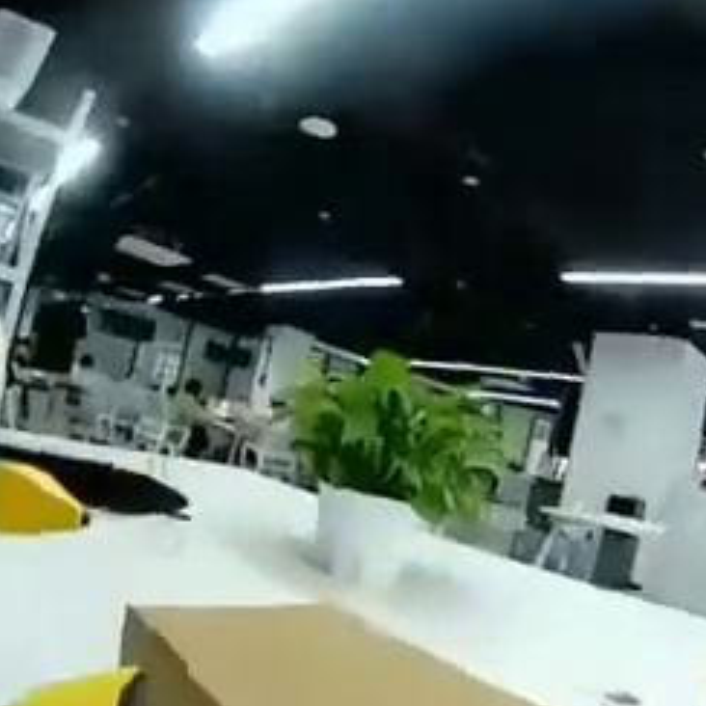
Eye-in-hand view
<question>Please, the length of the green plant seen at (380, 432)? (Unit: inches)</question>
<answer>Around 13.0 inches long.</answer>
